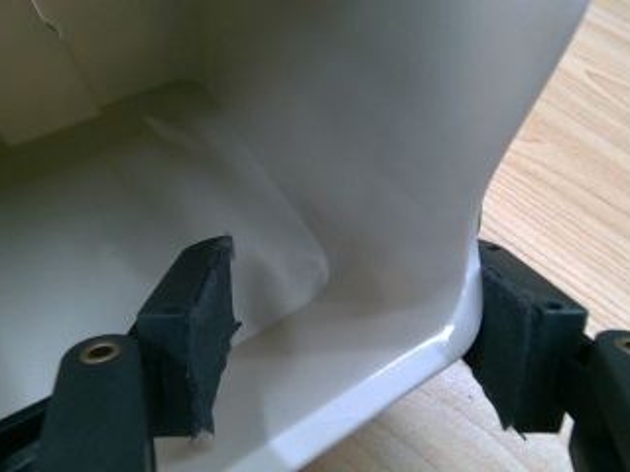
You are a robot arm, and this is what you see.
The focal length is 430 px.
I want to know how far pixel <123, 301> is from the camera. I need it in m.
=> 0.141 m
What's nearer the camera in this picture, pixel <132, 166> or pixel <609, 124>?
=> Pixel <132, 166>
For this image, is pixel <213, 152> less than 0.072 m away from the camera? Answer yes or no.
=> No
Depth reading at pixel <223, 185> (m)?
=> 0.170 m
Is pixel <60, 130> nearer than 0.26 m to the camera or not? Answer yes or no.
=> Yes
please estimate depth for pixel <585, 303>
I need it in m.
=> 0.164 m
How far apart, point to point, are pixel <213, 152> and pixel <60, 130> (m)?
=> 0.065 m
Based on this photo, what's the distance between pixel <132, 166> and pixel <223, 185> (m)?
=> 0.038 m
